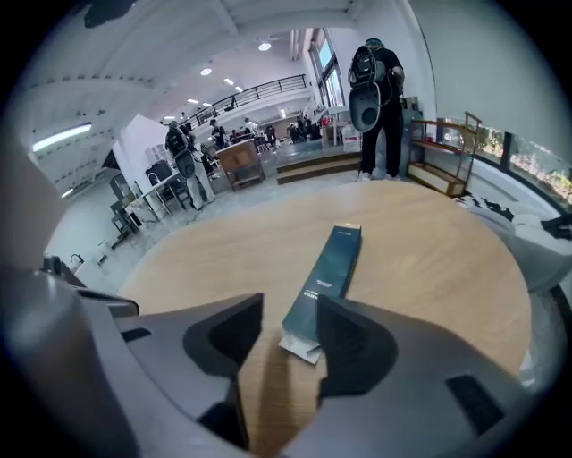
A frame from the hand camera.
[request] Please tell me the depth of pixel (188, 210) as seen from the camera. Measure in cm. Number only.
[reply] 233
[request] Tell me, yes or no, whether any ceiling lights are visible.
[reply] Yes, there are lights on the ceiling.
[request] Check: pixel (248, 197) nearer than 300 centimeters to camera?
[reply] yes
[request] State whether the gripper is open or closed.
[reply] The gripper is open.
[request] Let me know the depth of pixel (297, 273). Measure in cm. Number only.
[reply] 18
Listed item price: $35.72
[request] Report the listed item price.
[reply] $35.72
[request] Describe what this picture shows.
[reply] A gripper reaches over a round wooden table toward a long, dark teal box, with people wearing backpacks and a large, bright indoor space in the background.
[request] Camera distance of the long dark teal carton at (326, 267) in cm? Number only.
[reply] 15
